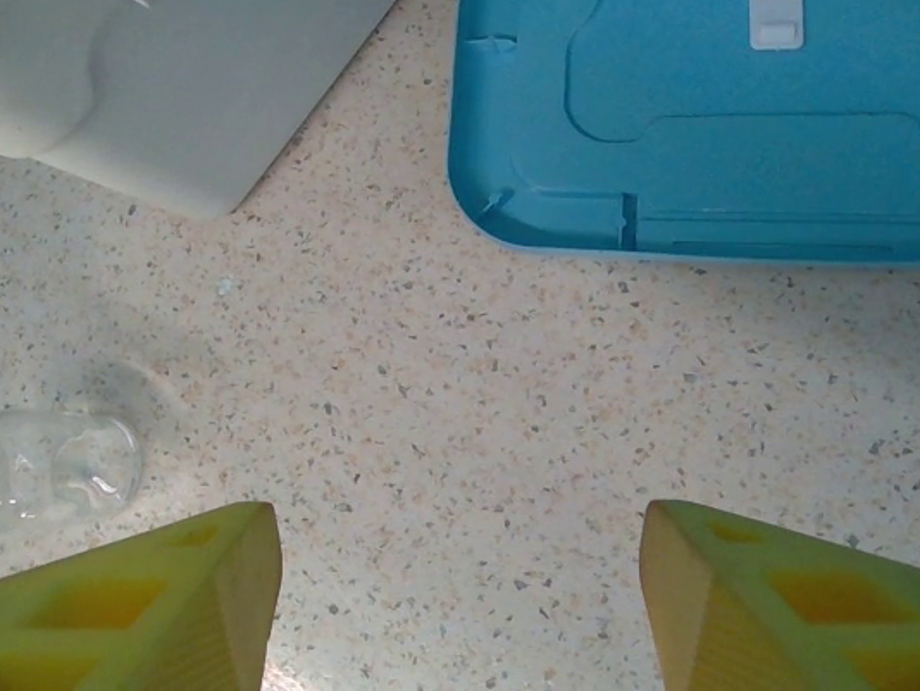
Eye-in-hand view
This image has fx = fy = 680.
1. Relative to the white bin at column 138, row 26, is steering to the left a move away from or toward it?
toward
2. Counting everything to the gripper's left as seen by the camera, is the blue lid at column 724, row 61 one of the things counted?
no
